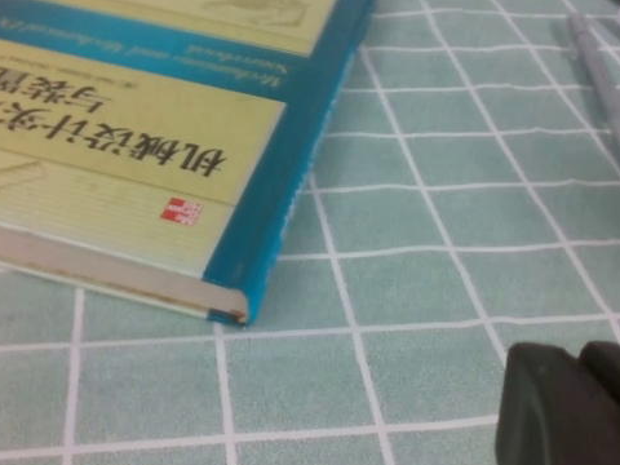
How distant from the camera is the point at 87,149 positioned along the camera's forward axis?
0.307 m

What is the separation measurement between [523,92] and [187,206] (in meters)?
0.211

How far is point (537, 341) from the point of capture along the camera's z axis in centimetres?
28.7

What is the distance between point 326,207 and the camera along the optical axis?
331 millimetres

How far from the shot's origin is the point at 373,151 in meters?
0.365

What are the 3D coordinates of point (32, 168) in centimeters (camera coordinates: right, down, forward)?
(-10.6, -2.4, 29.5)

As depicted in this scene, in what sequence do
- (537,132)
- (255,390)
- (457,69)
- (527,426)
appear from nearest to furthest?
(527,426) → (255,390) → (537,132) → (457,69)

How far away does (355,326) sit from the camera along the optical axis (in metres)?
0.283

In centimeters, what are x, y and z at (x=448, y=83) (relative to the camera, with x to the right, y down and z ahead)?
(7.3, -7.9, 41.7)

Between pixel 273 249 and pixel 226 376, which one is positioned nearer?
pixel 226 376

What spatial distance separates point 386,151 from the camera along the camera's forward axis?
36.6 cm

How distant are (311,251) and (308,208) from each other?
26 mm

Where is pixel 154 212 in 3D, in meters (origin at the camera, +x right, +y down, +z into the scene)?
(-0.057, -0.007, 0.284)

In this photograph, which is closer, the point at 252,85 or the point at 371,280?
the point at 371,280

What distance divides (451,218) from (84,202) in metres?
0.151

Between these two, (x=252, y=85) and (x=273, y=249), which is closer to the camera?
(x=273, y=249)

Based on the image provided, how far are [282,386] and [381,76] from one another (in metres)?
0.211

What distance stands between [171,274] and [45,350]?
0.049 metres

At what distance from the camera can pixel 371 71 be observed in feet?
1.375

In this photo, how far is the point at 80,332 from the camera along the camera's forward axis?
26.7 cm

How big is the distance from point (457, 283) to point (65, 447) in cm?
15.5

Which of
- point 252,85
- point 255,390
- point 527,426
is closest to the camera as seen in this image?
point 527,426

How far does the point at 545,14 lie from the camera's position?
488 mm
